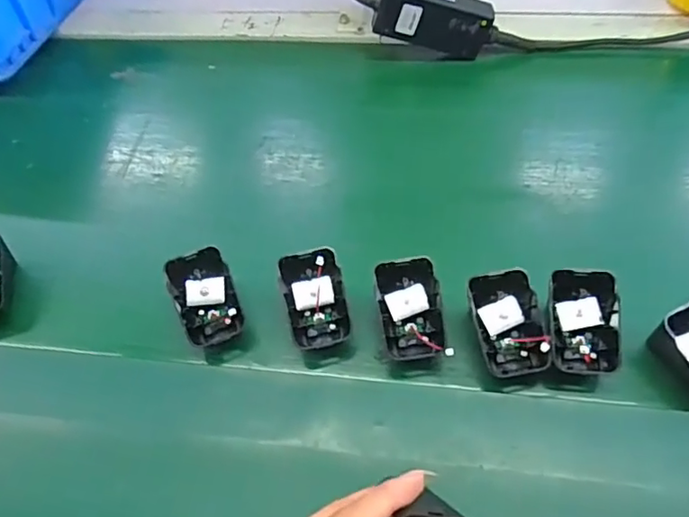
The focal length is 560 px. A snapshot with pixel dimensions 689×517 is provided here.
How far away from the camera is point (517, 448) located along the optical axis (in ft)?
1.139

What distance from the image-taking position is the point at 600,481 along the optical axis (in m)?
0.329

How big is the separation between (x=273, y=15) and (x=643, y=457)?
23.21 inches

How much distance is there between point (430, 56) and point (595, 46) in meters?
0.175

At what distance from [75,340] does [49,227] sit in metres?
0.128

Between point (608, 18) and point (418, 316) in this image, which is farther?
point (608, 18)

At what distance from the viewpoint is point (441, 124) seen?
60.3 cm

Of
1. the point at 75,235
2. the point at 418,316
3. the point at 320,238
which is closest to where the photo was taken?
the point at 418,316

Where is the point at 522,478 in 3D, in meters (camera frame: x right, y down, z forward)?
(0.106, 0.131, 0.335)

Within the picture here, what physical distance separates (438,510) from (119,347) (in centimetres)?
28.7

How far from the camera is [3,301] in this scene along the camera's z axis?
0.443 meters

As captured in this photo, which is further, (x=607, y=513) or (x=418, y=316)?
(x=418, y=316)

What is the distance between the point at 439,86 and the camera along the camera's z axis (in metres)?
0.618

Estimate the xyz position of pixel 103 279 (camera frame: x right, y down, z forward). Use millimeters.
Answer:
(-204, 18, 477)

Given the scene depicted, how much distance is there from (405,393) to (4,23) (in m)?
0.580

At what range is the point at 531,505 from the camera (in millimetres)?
329

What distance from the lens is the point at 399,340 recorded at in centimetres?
39.4

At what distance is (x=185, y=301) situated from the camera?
1.358 feet

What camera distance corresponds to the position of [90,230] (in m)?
0.509

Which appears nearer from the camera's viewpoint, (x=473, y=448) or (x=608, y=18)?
(x=473, y=448)

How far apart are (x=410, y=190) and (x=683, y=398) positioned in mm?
308

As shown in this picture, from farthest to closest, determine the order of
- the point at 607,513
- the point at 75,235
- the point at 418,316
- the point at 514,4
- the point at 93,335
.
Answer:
1. the point at 514,4
2. the point at 75,235
3. the point at 93,335
4. the point at 418,316
5. the point at 607,513

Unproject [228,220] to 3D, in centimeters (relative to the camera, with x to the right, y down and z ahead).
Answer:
(-10.9, -3.6, 52.8)
